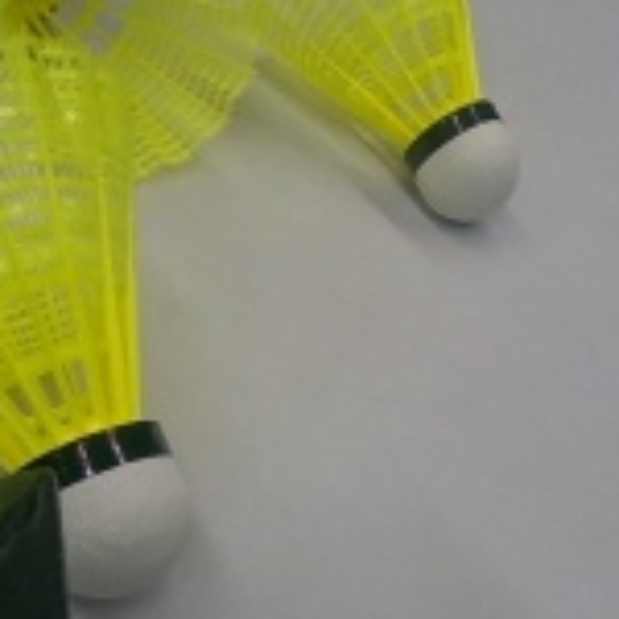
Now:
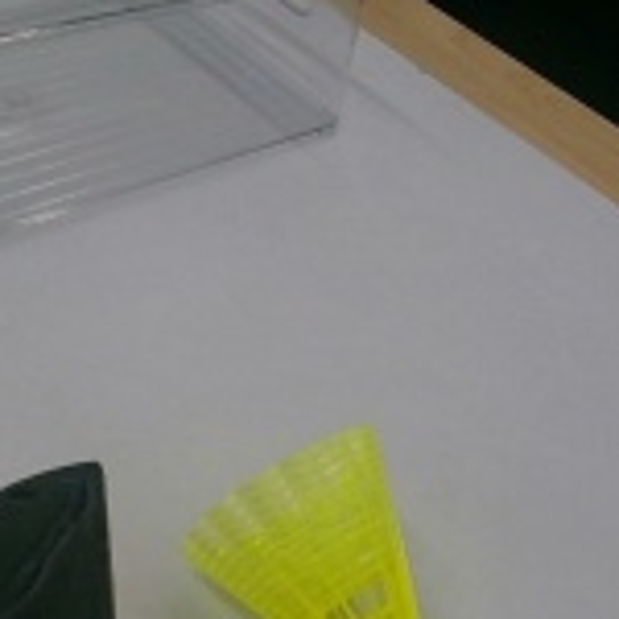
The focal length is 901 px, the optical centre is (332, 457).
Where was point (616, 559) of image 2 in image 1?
out of view
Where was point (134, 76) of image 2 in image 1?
out of view
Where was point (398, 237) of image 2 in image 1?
out of view
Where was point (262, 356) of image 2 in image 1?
out of view
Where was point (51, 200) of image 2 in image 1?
out of view
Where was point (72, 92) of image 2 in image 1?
out of view
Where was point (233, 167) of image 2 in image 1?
out of view
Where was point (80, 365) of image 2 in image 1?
out of view
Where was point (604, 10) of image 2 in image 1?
out of view
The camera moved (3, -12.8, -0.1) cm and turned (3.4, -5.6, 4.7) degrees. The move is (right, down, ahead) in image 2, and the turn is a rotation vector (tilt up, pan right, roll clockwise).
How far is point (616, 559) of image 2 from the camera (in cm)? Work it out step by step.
Match in image 1: out of view, so can't triangulate
Depth by eye ≈ 29.2 cm
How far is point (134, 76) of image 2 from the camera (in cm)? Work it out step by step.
Match in image 1: out of view, so can't triangulate
Depth by eye ≈ 32.4 cm
